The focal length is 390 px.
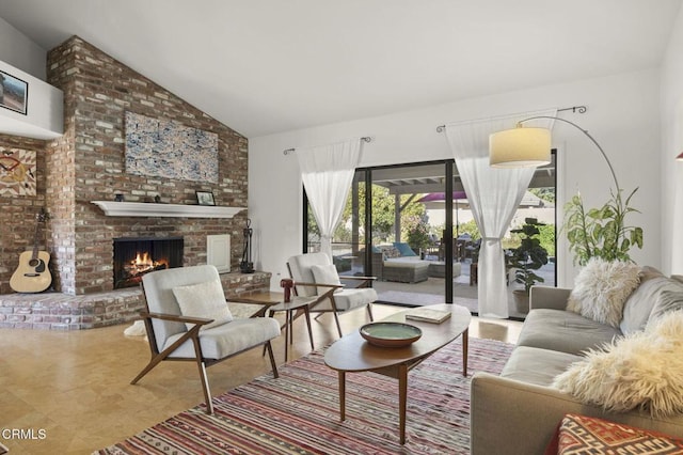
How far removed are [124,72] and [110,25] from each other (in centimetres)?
76

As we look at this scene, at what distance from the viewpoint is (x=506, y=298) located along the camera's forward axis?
4.62 meters

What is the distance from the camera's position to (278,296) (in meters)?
6.12

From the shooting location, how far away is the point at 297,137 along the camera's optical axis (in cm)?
625

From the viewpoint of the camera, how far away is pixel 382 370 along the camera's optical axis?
204cm

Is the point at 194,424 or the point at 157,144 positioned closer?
the point at 194,424

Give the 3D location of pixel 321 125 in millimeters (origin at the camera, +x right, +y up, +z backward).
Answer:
(-301, 1555, -5980)

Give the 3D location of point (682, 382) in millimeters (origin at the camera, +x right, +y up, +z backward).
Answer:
(988, -450, -1136)

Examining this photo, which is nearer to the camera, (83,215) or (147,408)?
(147,408)

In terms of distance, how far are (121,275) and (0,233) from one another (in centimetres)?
138

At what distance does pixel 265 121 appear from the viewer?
609 cm

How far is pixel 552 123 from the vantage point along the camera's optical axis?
14.1 feet

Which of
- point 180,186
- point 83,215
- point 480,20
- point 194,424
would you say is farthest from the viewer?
point 180,186

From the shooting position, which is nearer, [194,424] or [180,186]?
[194,424]

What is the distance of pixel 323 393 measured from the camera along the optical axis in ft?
8.68

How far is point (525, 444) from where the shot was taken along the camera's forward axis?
130cm

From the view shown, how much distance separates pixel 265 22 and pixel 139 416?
3.60 meters

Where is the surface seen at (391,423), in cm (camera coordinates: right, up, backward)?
(29, -113, -225)

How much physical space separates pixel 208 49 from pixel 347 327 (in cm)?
354

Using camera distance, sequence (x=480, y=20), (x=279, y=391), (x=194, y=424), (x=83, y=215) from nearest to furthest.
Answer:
1. (x=194, y=424)
2. (x=279, y=391)
3. (x=480, y=20)
4. (x=83, y=215)

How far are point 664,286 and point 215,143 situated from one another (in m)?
5.83

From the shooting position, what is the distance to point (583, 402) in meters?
1.23

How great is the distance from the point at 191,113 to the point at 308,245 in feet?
8.82
